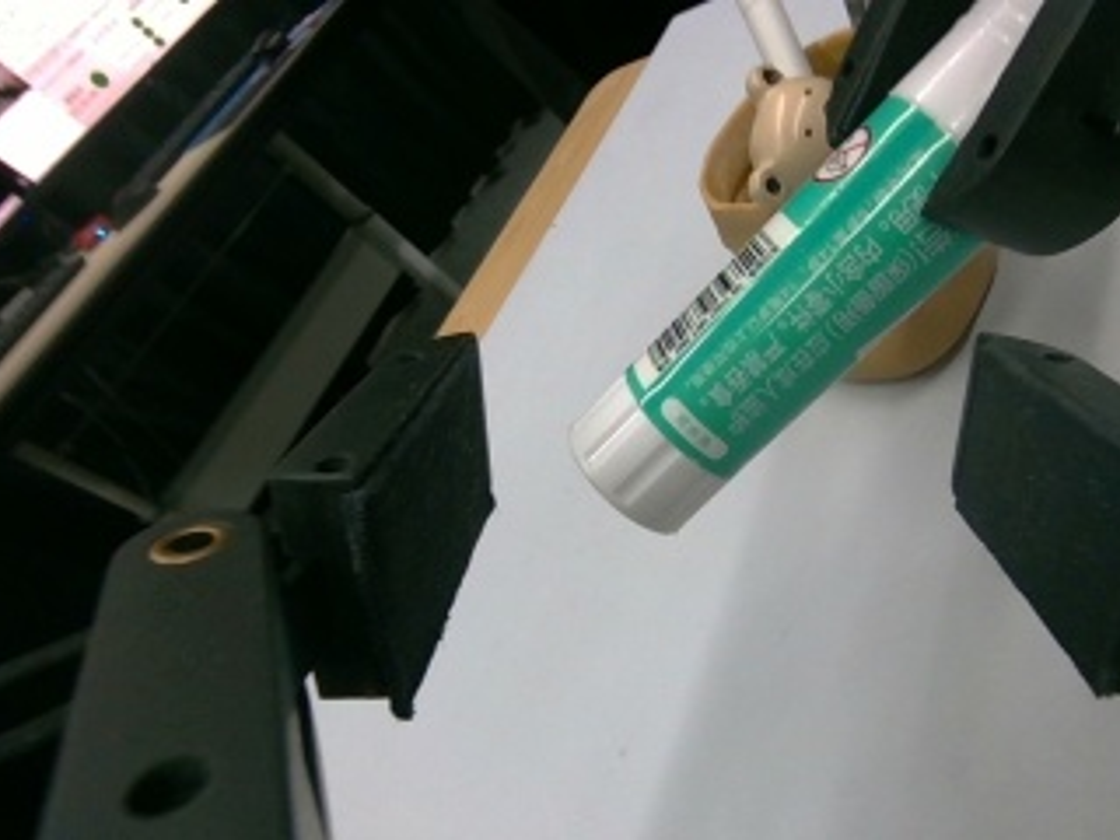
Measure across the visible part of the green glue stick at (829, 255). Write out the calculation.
Actual span: about 2.3 cm
Opposite edges: (782, 210), (898, 321)
Apparent span = sqrt((898 - 782)^2 + (321 - 210)^2) = 161 px
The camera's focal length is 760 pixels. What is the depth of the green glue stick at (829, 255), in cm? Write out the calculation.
Depth = focal length * actual span / apparent span = 760 * 2.3 / 161 = 10.9 cm
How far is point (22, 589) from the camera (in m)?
1.375
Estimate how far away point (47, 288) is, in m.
1.238
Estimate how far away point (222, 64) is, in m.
1.798
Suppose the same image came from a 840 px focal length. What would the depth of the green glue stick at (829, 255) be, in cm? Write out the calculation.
Depth = focal length * actual span / apparent span = 840 * 2.3 / 161 = 12.0 cm
